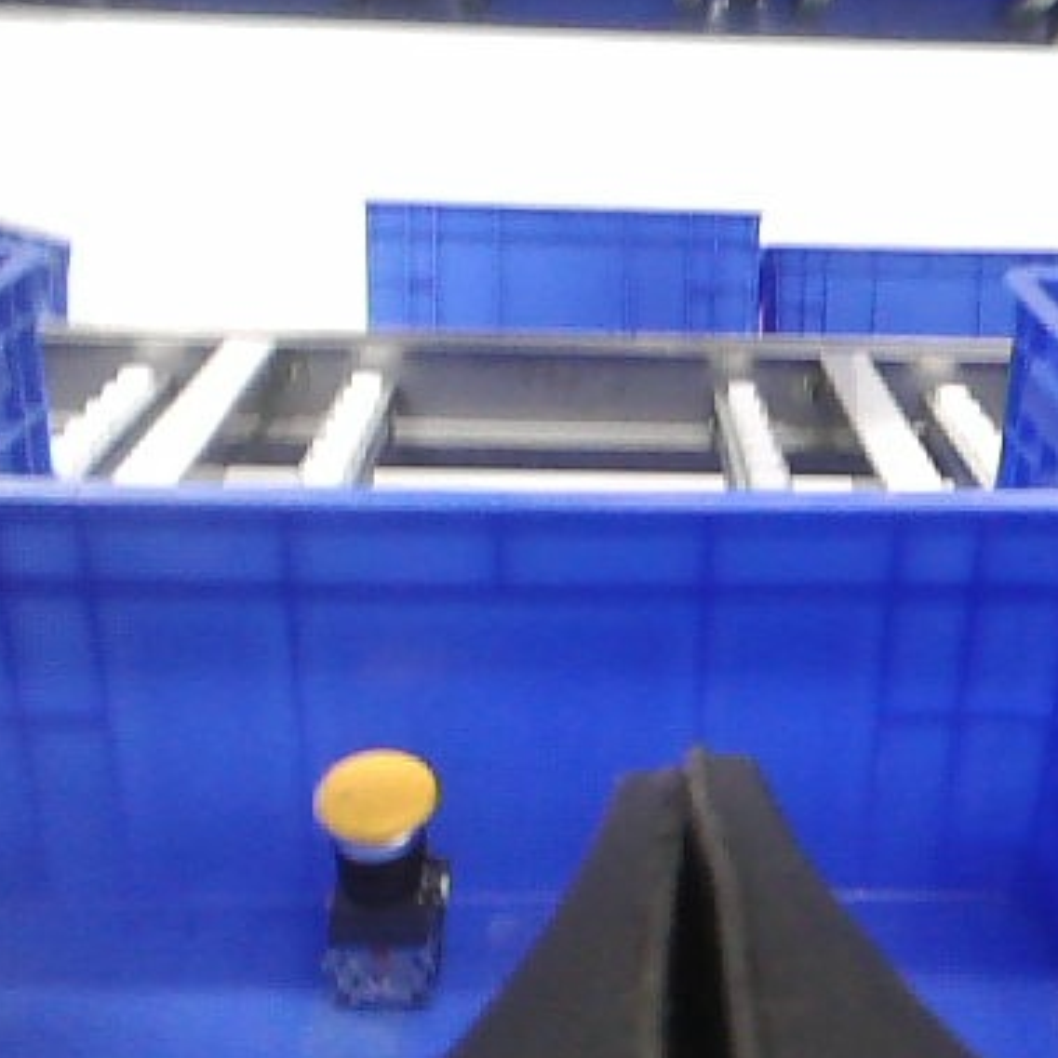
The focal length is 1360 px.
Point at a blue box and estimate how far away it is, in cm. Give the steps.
Location: (450, 266)
Edge pixels: (371, 266), (754, 271)
Size in the image = sqrt((754 - 371)^2 + (271 - 266)^2) = 383 px
Actual size ≈ 32.4 cm
Distance from the camera = focal length * actual size / size in the image = 1360 * 32.4 / 383 = 115.0 cm
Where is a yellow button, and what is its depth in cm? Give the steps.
Location: (381, 791)
Edge pixels: (316, 796), (436, 796)
Size in the image = 436 - 316 = 120 px
Actual size ≈ 3.6 cm
Distance from the camera = focal length * actual size / size in the image = 1360 * 3.6 / 120 = 40.8 cm
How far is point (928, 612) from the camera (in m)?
0.45
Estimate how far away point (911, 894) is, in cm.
48.6
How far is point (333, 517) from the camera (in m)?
0.42
